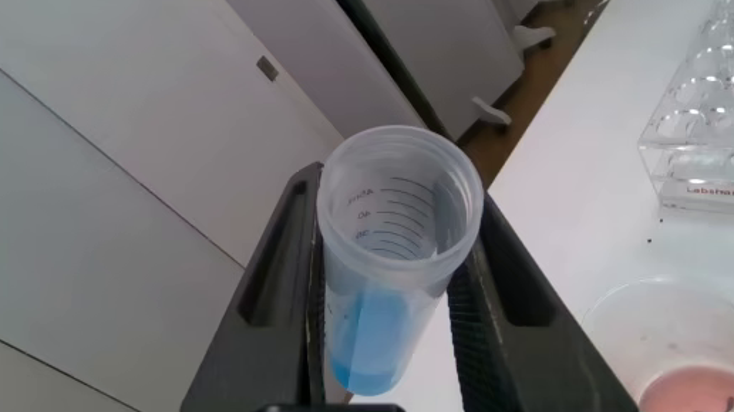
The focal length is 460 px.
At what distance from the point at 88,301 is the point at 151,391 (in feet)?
0.873

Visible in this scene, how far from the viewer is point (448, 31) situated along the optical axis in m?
1.637

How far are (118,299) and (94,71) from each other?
483mm

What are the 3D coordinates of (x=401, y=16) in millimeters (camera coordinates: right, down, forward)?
(115, -631, 1526)

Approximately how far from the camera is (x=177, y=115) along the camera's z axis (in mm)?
875

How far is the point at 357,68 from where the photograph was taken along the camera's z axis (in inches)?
43.06

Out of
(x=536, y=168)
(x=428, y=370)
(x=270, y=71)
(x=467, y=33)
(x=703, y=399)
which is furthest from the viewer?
(x=467, y=33)

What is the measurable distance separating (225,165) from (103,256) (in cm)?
32.9

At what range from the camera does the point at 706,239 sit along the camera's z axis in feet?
1.178

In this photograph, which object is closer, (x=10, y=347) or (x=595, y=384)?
(x=595, y=384)

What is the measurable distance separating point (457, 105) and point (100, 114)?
1.249 metres

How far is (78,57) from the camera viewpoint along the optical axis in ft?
2.633

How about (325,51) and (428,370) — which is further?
(325,51)

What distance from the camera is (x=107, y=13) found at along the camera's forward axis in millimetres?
754

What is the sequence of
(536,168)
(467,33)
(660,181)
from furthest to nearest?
1. (467,33)
2. (536,168)
3. (660,181)

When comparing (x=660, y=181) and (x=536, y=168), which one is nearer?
(x=660, y=181)

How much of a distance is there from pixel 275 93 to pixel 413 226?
0.773m

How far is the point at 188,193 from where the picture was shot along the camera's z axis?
100.4cm

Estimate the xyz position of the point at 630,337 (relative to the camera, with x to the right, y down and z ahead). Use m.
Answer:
(0.157, 0.078, 0.285)

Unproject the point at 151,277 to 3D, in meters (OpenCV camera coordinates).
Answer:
(-0.488, 0.163, 1.010)

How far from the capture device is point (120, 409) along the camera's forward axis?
1.004 metres

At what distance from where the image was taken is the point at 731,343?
0.905 ft

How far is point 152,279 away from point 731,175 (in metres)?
1.020
